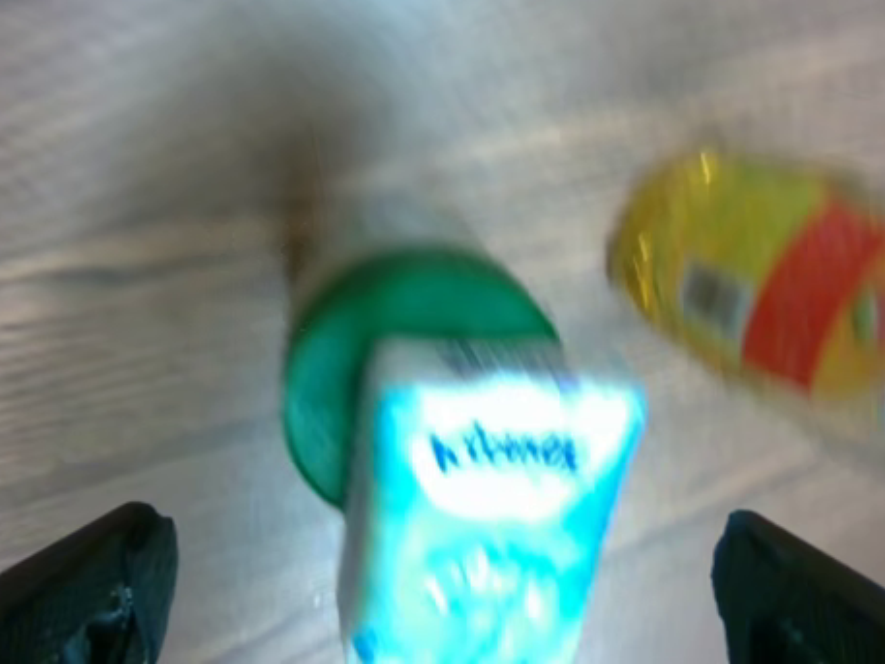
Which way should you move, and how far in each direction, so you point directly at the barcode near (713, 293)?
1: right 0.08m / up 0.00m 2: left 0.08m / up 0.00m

1

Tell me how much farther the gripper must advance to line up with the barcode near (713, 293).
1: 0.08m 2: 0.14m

1

